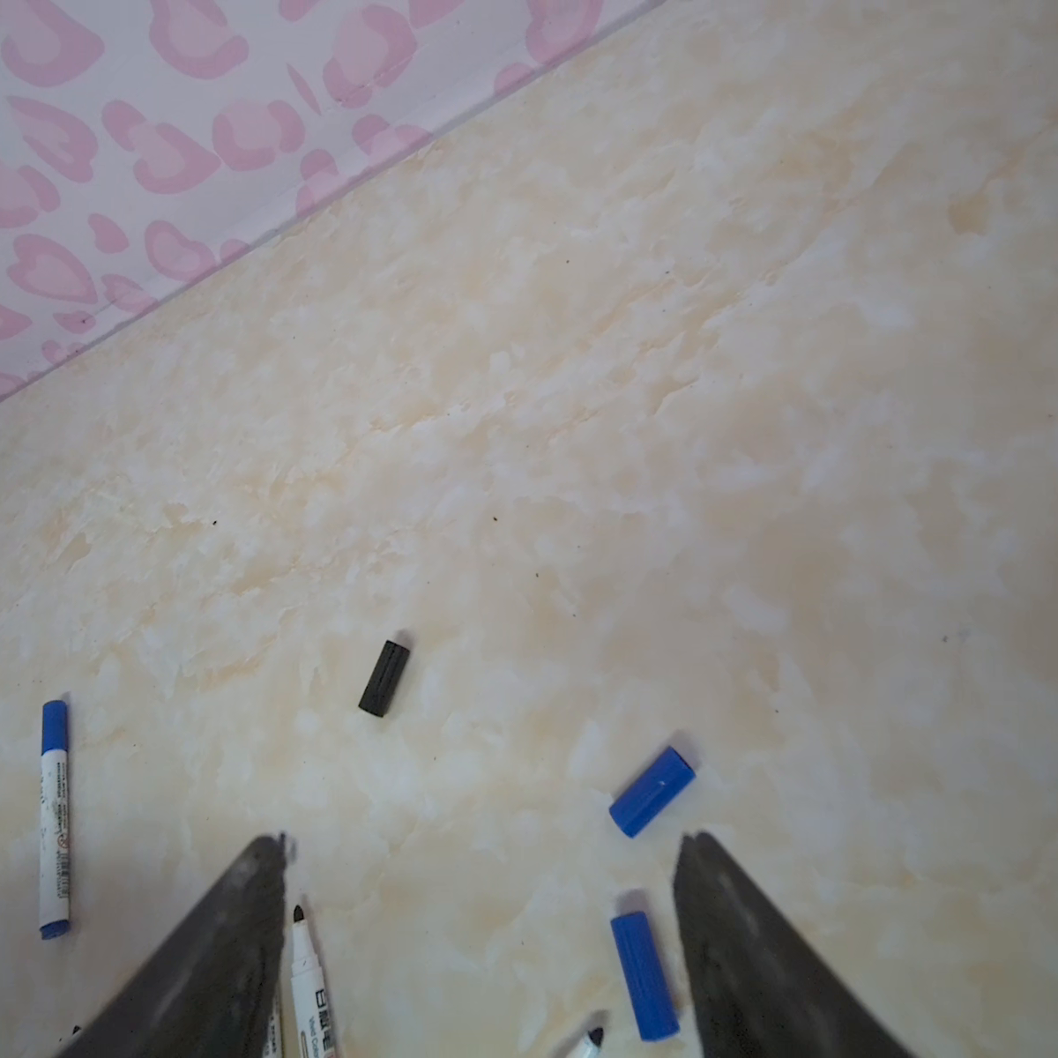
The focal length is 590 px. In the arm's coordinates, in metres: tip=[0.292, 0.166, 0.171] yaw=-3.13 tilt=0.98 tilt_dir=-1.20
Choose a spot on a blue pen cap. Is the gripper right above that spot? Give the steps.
Blue pen cap: pixel (666, 777)
Spot straight below the gripper: (667, 840)
Offset right in the picture ≈ 0.004 m
Offset up in the picture ≈ 0.021 m
Picture right, in the arm's axes = (cos(yaw), sin(yaw)) = (cos(-3.13), sin(-3.13)) = (-1.000, -0.012)
Picture up, in the arm's axes = (-sin(yaw), cos(yaw)) = (0.012, -1.000)
Move = offset right × picture right + offset up × picture up = 0.004 × (-1.000, -0.012) + 0.021 × (0.012, -1.000) = (-0.004, -0.021) m
Goal = tip + move = (0.292, 0.166) + (-0.004, -0.021) = (0.288, 0.145) m
Distance to move = √((-0.004)² + (-0.021)²) = 0.021 m
Lined up (within 0.02 m)? 0.021 ≥ 0.02, so no
